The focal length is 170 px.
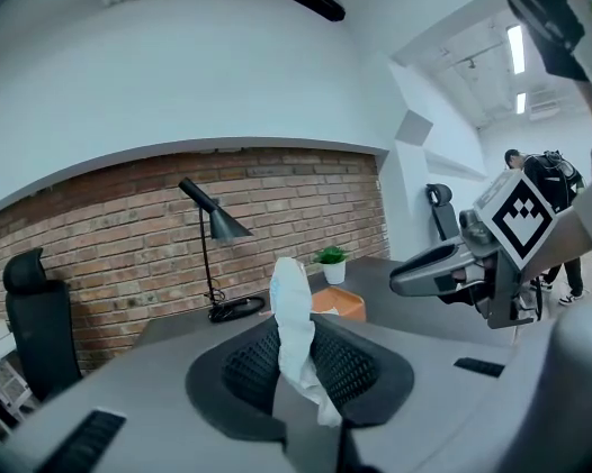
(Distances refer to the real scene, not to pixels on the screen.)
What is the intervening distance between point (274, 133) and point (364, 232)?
0.793 metres

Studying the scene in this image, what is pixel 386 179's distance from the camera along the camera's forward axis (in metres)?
1.062

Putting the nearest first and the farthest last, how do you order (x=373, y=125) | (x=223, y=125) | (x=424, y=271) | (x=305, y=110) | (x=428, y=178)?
(x=424, y=271)
(x=223, y=125)
(x=305, y=110)
(x=373, y=125)
(x=428, y=178)

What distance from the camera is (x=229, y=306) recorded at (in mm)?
624

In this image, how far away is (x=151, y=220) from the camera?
0.596 m

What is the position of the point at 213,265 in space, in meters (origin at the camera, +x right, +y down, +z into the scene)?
(-0.364, 0.130, 0.705)

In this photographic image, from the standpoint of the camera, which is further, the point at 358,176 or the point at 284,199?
the point at 358,176

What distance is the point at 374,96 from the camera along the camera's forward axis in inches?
35.90

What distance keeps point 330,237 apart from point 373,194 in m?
0.476

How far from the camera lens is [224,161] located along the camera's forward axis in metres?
0.713

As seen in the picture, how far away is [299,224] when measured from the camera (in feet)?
2.863

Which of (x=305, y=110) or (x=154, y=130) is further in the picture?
(x=305, y=110)

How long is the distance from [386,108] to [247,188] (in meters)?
1.054

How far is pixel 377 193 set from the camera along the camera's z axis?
3.662 ft

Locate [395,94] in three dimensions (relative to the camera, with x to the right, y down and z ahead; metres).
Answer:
(0.639, -0.915, 0.794)

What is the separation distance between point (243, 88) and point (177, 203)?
1.953 feet

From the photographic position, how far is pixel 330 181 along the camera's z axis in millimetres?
949
